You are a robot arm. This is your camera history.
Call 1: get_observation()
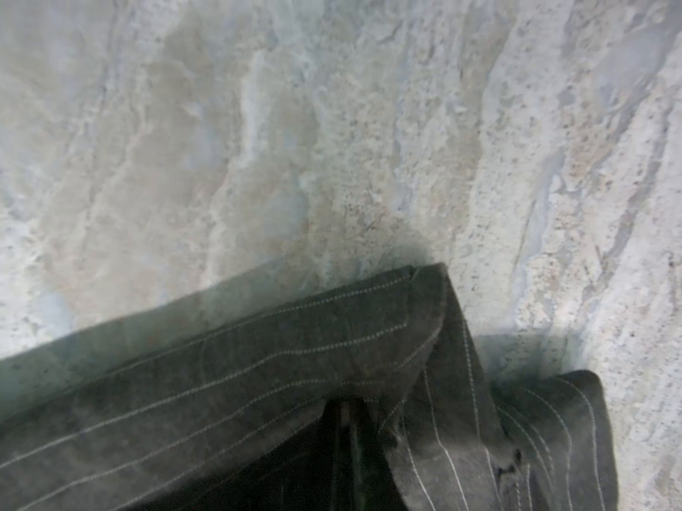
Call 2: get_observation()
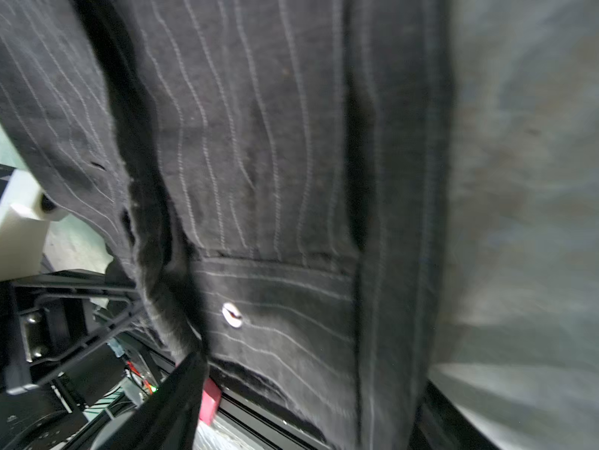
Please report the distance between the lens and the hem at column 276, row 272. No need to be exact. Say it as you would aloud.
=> Nine centimetres.
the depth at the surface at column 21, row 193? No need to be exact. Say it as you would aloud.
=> Sixteen centimetres.
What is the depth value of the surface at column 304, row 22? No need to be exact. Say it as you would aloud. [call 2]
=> Five centimetres.
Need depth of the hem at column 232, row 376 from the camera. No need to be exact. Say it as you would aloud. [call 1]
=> Seven centimetres.
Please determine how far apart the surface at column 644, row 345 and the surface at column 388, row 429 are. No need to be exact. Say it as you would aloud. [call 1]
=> Nine centimetres.
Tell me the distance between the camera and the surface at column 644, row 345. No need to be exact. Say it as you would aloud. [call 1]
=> Ten centimetres.
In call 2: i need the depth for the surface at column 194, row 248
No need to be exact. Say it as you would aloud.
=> Eleven centimetres.
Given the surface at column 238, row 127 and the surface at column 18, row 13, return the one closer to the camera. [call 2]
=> The surface at column 238, row 127.
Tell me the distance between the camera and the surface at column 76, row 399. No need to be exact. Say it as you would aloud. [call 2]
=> Thirty centimetres.
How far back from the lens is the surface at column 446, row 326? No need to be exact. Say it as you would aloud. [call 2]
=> Eight centimetres.
